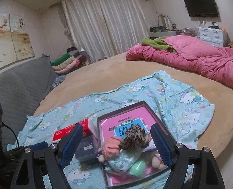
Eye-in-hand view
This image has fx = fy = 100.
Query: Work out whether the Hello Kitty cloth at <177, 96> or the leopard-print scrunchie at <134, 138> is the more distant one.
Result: Hello Kitty cloth
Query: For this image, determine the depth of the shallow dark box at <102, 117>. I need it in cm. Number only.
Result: 44.2
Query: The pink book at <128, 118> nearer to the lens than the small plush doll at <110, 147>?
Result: No
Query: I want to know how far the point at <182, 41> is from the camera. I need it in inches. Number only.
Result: 30.4
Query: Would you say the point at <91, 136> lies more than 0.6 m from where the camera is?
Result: No
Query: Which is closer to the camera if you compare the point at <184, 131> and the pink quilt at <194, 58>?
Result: point at <184, 131>
